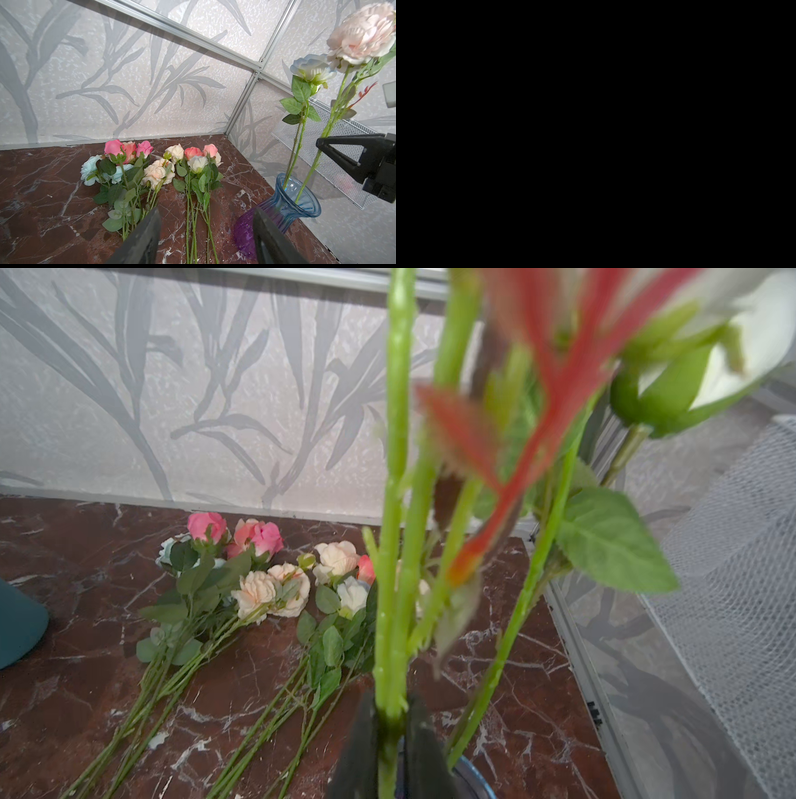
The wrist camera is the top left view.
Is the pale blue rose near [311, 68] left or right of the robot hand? right
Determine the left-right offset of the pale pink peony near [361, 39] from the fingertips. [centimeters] right 21.1 cm
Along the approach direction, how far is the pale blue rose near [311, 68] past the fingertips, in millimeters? 274 mm
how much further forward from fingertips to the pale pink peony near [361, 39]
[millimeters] 165 mm
